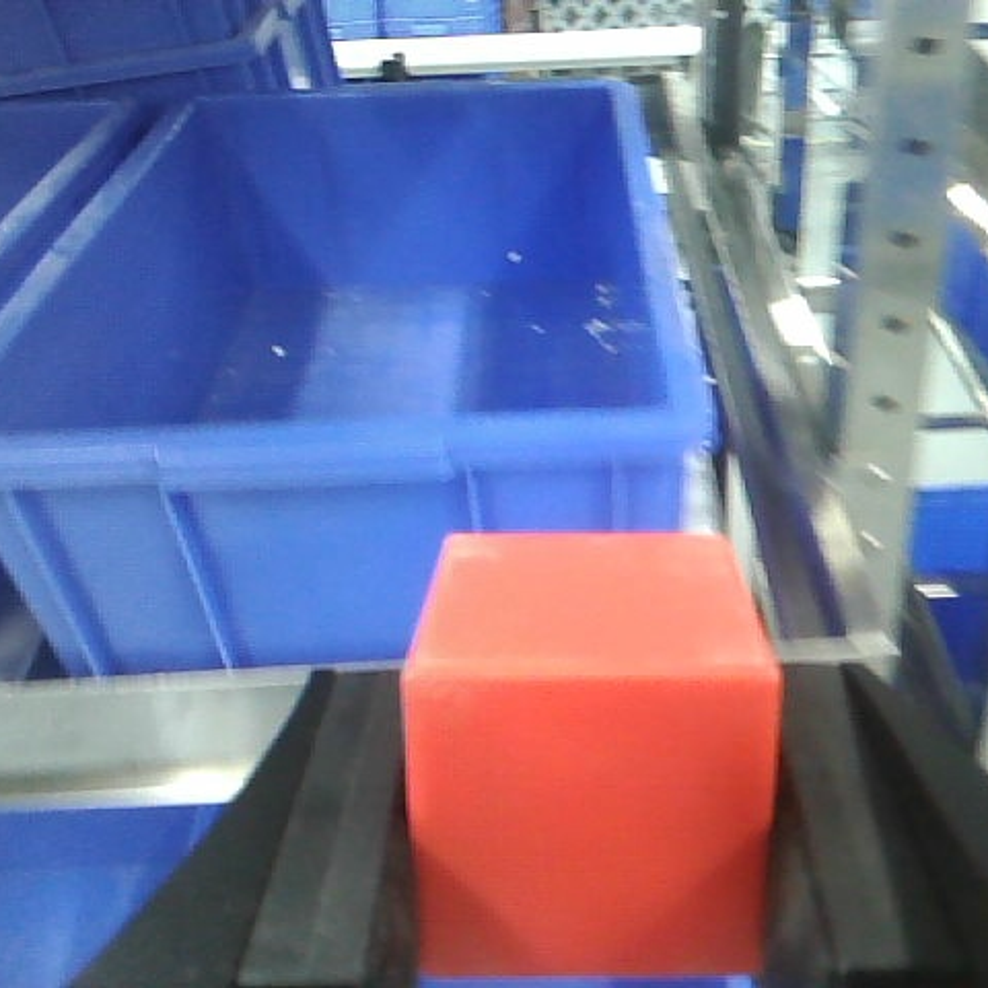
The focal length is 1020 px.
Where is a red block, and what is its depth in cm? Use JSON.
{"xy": [591, 680], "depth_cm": 8.7}
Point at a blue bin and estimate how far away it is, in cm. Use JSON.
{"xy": [311, 359], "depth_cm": 79.3}
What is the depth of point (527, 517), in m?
0.476
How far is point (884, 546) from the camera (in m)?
0.662
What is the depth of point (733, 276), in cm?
89.6
